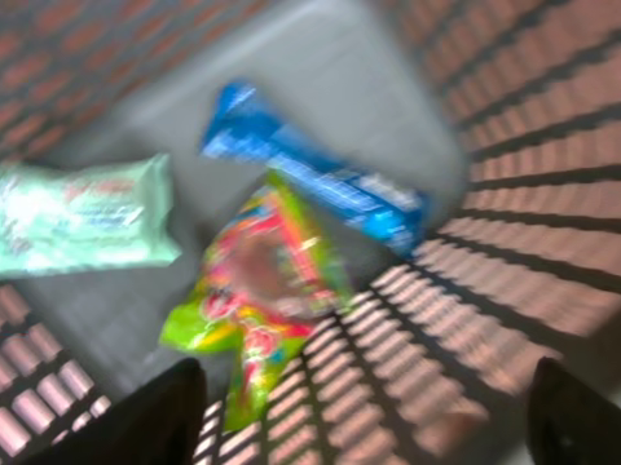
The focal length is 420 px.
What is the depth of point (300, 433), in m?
0.223
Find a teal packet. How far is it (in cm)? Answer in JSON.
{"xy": [62, 221], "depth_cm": 30.2}
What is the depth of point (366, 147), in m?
0.368
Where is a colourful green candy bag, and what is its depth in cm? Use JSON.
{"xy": [272, 284], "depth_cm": 31.6}
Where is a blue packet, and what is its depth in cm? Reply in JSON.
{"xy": [251, 136], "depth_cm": 33.5}
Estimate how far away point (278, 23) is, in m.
0.348
